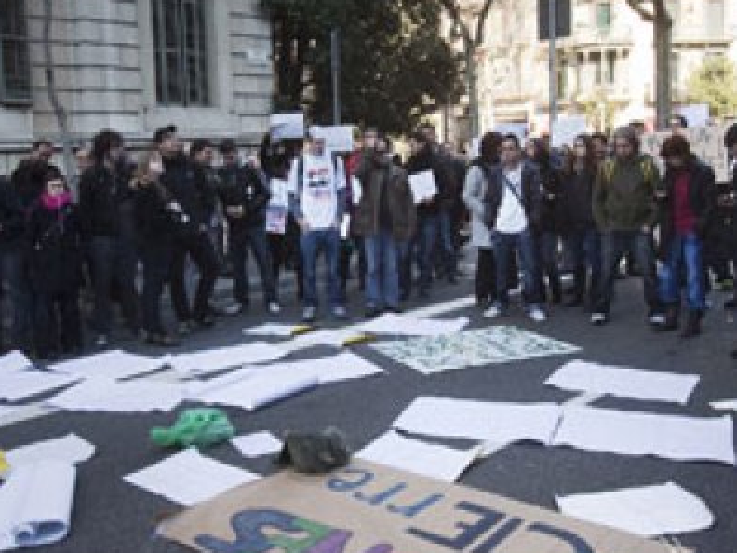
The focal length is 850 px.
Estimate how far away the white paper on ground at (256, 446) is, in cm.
496.1
